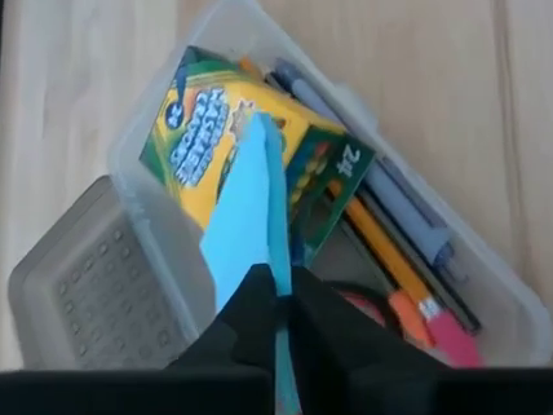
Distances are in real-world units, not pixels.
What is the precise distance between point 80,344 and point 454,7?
0.932ft

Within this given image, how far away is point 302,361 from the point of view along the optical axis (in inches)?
3.31

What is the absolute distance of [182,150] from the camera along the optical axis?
0.20 metres

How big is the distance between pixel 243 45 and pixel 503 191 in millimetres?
157

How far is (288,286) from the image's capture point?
0.306ft

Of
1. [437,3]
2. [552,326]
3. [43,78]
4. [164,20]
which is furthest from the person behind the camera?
[43,78]

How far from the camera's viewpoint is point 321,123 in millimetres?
170

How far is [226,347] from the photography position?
0.06 metres

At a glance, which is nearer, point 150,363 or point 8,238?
point 150,363

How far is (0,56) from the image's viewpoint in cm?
43.4

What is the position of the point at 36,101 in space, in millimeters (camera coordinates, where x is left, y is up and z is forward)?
(226, 100, 376)

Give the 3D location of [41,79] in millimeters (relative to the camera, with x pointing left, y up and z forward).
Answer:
(219, 120, 374)

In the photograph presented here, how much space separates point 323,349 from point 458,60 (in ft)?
0.49

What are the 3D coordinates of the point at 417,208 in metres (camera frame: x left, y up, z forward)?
(-0.055, -0.001, 0.169)

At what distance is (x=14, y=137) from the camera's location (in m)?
0.39

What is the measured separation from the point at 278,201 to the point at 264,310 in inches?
1.65

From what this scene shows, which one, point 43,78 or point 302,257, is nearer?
point 302,257

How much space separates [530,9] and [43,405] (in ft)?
0.64

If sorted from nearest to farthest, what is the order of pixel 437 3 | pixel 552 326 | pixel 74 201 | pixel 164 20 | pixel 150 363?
pixel 552 326 → pixel 437 3 → pixel 150 363 → pixel 164 20 → pixel 74 201

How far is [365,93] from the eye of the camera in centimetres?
19.7

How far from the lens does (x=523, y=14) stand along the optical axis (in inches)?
6.52

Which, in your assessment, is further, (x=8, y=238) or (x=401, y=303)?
(x=8, y=238)

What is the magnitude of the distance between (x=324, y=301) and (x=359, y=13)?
0.17 metres
